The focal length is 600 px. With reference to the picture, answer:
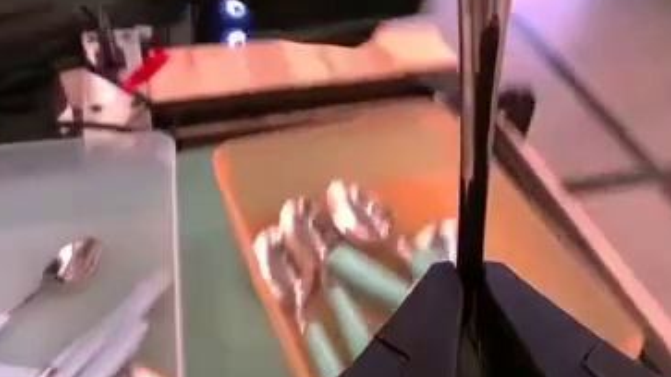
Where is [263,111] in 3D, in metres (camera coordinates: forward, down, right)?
(0.572, -0.071, -0.064)

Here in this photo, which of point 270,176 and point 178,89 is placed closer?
point 270,176

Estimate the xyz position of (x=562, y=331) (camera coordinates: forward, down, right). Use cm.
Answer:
(7.5, 1.9, 3.0)

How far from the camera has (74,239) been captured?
1.495 feet

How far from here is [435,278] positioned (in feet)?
0.316

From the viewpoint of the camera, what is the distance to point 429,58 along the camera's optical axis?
25.19 inches

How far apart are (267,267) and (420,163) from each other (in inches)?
6.71

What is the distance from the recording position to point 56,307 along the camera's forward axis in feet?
1.356

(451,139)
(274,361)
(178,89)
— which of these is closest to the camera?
(274,361)

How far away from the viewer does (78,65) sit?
18.33 inches

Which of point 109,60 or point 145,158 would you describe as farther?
point 109,60

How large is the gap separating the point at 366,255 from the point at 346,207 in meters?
0.042

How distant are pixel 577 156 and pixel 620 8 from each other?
1.269 meters

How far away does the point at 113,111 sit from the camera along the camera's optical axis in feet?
1.677

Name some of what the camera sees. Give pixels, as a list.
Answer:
- dark spoon (474,87)

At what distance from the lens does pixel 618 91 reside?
2.196 metres

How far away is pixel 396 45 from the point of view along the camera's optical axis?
0.657 m

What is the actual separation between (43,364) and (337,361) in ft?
0.567
